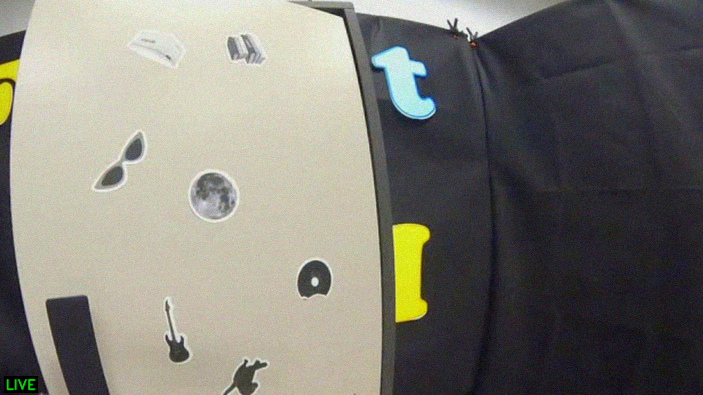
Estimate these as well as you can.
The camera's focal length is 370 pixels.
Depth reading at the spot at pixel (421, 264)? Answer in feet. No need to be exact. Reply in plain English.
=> The spot at pixel (421, 264) appears at a camera distance of 4 ft.
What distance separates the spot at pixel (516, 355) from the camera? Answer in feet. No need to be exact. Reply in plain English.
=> The camera depth at the spot at pixel (516, 355) is 4 ft.
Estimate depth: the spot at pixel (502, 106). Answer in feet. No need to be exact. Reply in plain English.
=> The spot at pixel (502, 106) has a depth from the camera of 4 ft.
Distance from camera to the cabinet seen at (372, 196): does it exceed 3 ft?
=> No.
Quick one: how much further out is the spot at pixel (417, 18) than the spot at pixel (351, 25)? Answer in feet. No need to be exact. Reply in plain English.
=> The spot at pixel (417, 18) sits deeper in the scene than the spot at pixel (351, 25), by 3 ft.
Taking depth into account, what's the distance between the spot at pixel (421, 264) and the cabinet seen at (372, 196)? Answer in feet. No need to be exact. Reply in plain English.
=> A string stretched from the spot at pixel (421, 264) to the cabinet seen at (372, 196) would measure 3 ft.
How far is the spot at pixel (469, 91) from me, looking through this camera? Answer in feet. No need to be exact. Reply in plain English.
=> The camera is separated from the spot at pixel (469, 91) by 5 ft.
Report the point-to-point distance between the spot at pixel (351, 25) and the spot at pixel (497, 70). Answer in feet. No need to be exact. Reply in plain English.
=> The spot at pixel (351, 25) and the spot at pixel (497, 70) sit about 4 ft from each other.
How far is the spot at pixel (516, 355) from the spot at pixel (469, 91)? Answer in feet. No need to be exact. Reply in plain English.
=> The spot at pixel (469, 91) lies at a distance from the spot at pixel (516, 355) of about 4 ft.
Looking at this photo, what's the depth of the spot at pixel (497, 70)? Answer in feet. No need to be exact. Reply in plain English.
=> From where the picture was taken, the spot at pixel (497, 70) is about 4 ft away.
